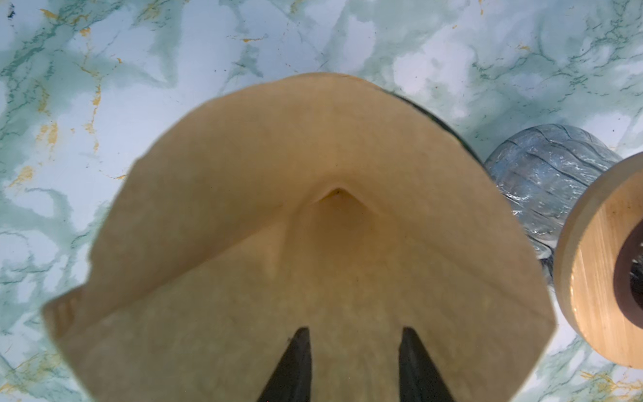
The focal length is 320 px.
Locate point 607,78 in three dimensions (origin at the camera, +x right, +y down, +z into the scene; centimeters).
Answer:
(21.0, -8.4, 21.0)

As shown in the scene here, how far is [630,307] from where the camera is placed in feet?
0.463

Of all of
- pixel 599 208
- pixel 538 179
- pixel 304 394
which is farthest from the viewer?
pixel 538 179

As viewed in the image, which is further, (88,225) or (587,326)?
(88,225)

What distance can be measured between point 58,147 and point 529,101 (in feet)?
1.080

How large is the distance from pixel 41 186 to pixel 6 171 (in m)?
0.022

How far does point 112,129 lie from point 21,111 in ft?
0.185

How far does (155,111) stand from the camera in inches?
8.86

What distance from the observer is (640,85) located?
0.693 feet

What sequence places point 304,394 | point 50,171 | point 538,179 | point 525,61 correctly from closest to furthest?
point 304,394 < point 538,179 < point 525,61 < point 50,171

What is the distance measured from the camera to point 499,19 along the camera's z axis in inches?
7.90

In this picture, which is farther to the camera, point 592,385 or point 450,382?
point 592,385

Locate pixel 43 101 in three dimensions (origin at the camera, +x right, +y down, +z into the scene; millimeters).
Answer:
(-180, -63, 225)

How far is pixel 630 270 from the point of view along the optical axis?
5.42 inches

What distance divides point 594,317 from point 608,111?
0.162 m

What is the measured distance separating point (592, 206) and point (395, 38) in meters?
0.146

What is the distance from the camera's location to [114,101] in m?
0.224

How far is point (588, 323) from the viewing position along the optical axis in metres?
0.144

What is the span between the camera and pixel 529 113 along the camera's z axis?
8.63 inches

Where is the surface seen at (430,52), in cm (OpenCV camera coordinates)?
(7.6, -9.6, 20.9)

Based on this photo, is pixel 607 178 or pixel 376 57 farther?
pixel 376 57

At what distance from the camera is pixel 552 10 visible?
0.649 feet
